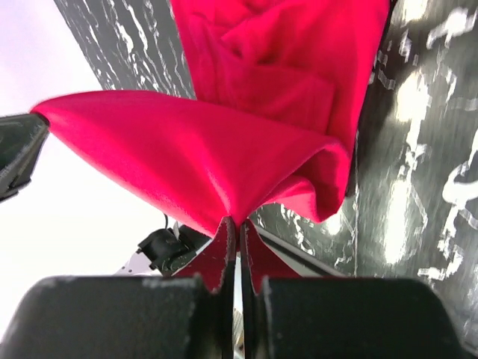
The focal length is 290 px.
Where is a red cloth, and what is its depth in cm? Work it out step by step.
Location: (279, 67)
Endpoints: (45, 117), (358, 117)
Size in pixels = 358 - 45 = 313 px
Physical size ~ 24.6 cm
Distance = focal length * physical size / size in pixels = 290 * 24.6 / 313 = 22.8 cm
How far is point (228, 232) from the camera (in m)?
0.116
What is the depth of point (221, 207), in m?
0.156
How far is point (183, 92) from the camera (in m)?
0.394
